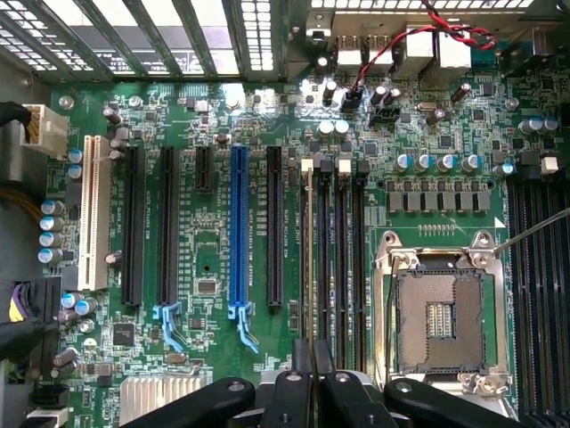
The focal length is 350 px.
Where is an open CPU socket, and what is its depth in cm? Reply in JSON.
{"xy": [442, 317], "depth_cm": 20.3}
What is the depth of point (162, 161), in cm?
20.6
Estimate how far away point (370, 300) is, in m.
0.204
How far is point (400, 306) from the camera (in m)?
0.203
